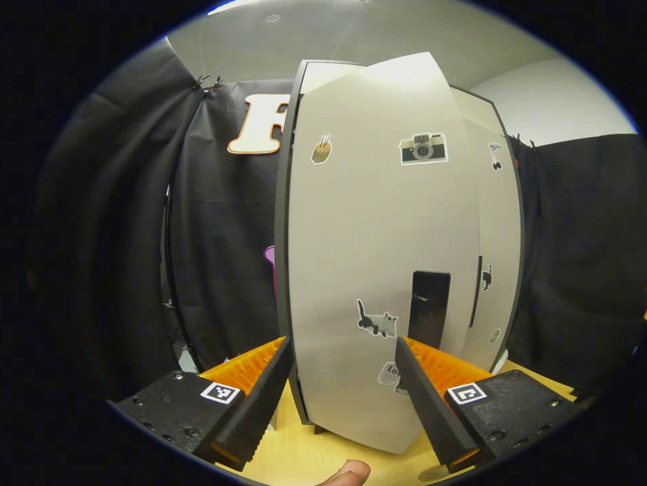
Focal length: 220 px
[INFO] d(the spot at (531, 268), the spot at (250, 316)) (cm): 128
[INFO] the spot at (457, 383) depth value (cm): 7
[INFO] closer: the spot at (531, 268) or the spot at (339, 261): spot at (339, 261)
